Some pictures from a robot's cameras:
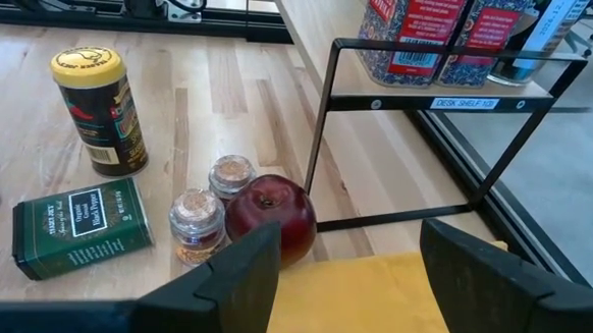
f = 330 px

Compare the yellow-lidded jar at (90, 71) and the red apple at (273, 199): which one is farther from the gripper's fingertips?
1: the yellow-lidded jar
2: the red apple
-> 1
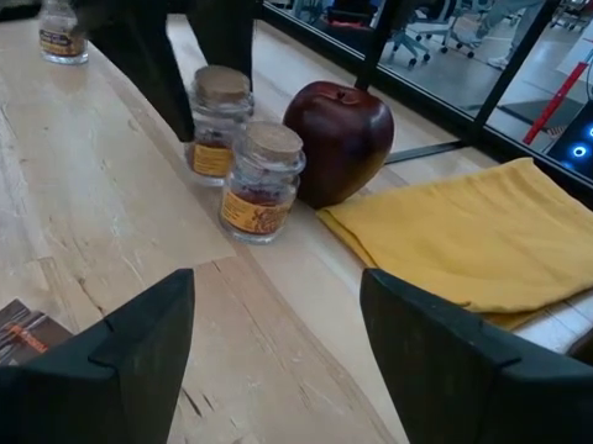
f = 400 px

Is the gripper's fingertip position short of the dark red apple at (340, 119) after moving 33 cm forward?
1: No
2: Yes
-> 1
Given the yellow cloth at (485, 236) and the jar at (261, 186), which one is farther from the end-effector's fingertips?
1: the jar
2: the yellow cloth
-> 2
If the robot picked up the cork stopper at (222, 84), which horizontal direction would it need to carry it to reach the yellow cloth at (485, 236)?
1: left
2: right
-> 2
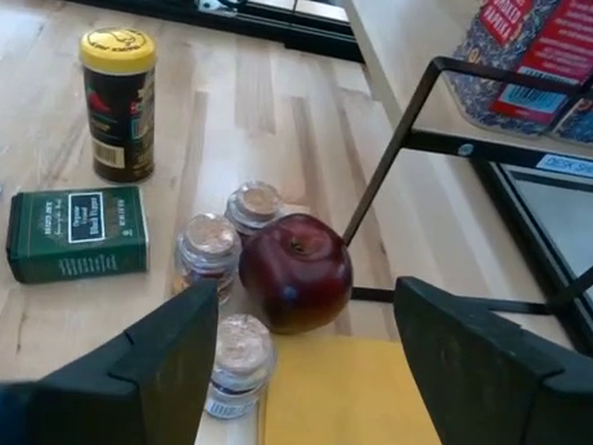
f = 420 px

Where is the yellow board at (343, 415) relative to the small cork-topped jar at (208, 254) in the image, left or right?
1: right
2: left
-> 1
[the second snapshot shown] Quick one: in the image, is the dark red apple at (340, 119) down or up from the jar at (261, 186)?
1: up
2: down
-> 1
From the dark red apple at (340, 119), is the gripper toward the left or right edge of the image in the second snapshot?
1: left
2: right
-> 1
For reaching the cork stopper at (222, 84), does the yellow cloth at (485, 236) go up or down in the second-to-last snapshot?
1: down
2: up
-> 2
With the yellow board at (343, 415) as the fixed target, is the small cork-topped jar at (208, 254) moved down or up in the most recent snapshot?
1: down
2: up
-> 1
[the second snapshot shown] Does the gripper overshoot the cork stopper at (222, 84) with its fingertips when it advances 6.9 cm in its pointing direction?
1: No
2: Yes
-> 1
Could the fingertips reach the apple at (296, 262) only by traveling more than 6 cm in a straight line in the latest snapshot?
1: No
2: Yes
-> 2
